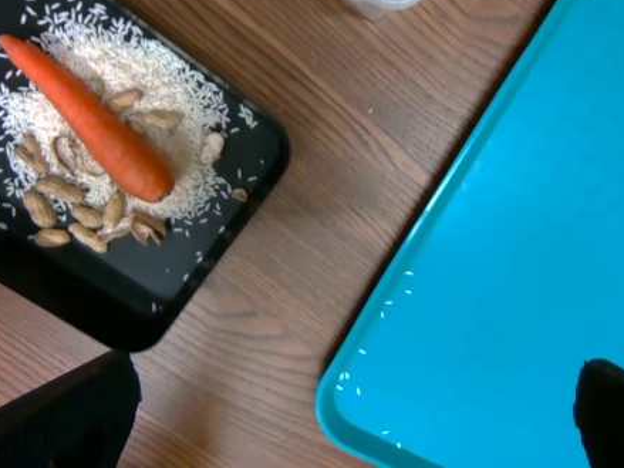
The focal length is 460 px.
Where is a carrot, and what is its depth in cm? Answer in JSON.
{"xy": [137, 169], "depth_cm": 27.9}
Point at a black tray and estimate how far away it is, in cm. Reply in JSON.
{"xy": [118, 292], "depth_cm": 32.9}
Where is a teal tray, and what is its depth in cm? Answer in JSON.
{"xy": [560, 268], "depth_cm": 35.3}
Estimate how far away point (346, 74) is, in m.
0.313
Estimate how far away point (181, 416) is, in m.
0.357
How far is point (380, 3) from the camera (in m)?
0.278
